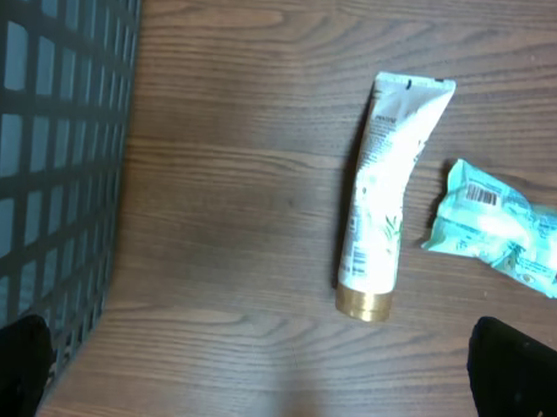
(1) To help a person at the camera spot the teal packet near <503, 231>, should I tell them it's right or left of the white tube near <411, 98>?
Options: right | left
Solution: right
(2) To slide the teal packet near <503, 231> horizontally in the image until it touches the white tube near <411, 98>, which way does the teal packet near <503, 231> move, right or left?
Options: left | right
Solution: left
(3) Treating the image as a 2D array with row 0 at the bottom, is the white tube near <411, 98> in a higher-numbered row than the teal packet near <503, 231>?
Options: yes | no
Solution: yes
